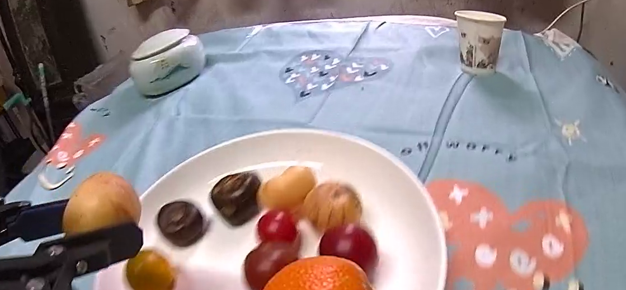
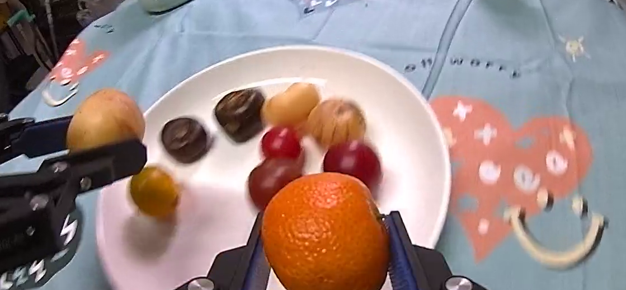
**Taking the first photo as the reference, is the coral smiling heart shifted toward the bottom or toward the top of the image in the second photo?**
toward the top

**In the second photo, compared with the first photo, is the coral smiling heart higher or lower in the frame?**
higher

